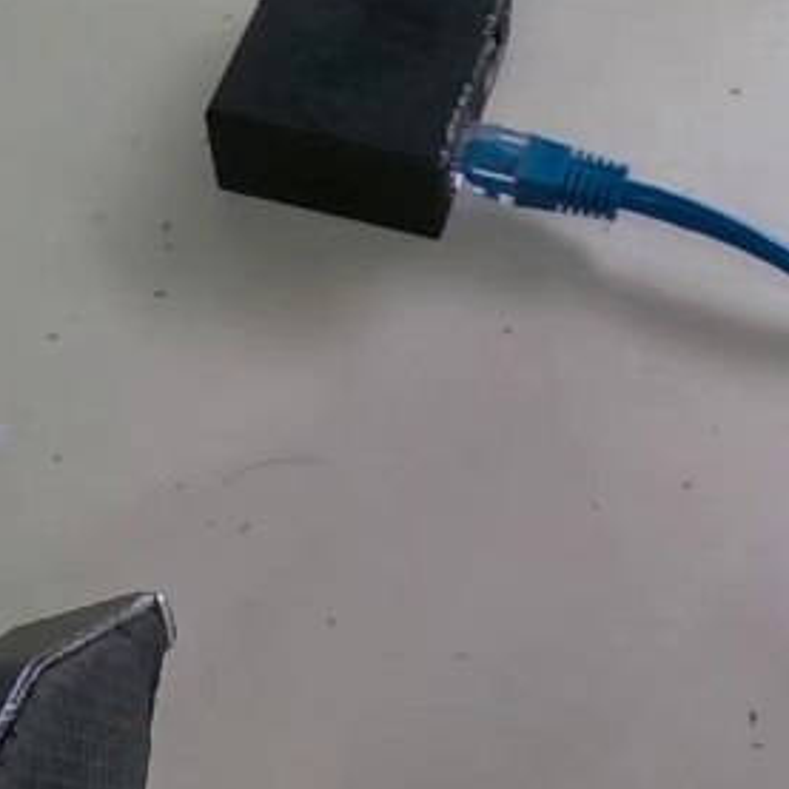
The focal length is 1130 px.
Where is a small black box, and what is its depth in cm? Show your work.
Position in the image: (368, 55)
Edges: (237, 47), (482, 104)
Size in pixels = sqrt((482 - 237)**2 + (104 - 47)**2) = 252 px
True size ~ 4.6 cm
Depth = focal length * true size / size in pixels = 1130 * 4.6 / 252 = 20.6 cm
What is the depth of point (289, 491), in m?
0.192
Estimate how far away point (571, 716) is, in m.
0.175
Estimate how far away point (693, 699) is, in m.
0.177
